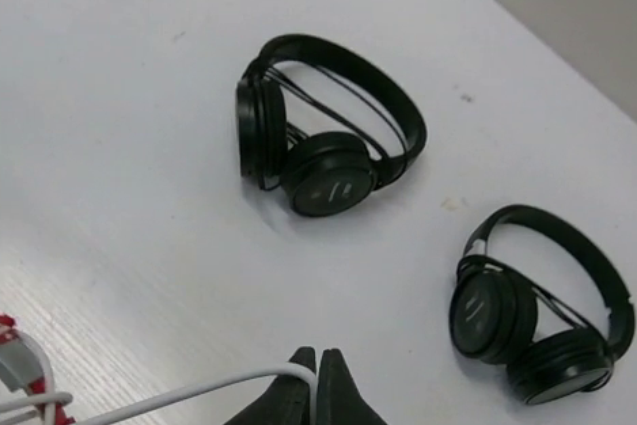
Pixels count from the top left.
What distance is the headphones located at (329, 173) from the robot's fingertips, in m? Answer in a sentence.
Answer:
The headphones located at (329, 173) lies roughly 0.234 m from the fingertips.
